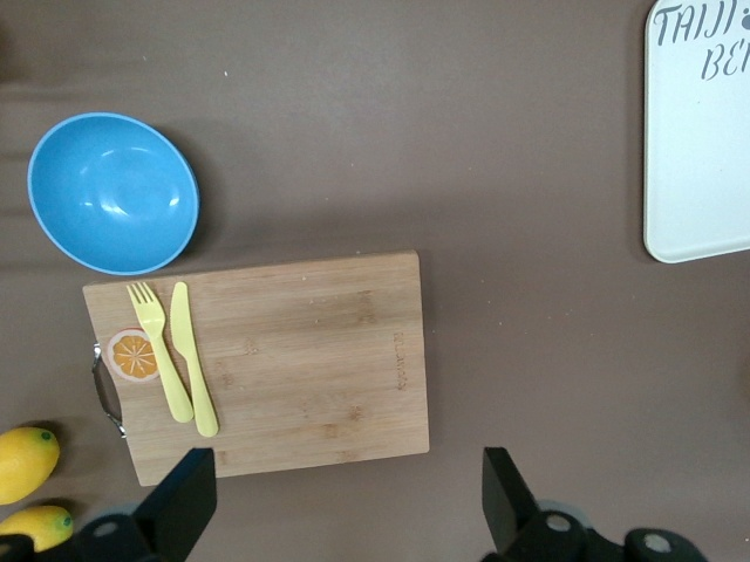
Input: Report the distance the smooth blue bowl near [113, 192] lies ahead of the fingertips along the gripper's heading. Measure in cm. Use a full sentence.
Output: The remaining forward travel before the fingers are even with the smooth blue bowl near [113, 192] is 25.7 cm.
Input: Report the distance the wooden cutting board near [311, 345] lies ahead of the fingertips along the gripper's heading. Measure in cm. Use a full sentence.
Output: The remaining forward travel before the fingers are even with the wooden cutting board near [311, 345] is 30.5 cm.
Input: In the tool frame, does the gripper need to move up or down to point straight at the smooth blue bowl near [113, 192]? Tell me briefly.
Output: It's up.
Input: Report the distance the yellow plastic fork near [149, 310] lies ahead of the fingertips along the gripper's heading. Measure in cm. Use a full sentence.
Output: The remaining forward travel before the fingers are even with the yellow plastic fork near [149, 310] is 27.8 cm.
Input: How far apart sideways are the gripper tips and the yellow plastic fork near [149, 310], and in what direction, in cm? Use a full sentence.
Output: The lateral shift required before the jaws line up with the yellow plastic fork near [149, 310] is 21.4 cm to the left.
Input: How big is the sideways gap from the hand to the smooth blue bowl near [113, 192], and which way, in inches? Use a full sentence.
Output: The TCP must translate sideways to align with the smooth blue bowl near [113, 192], by 9.1 in to the left.
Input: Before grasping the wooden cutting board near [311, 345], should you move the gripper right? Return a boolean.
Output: False
